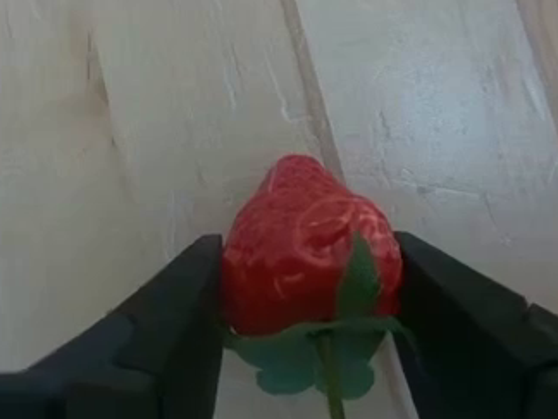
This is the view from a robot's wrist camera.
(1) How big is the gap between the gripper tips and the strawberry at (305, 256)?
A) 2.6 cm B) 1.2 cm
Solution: A
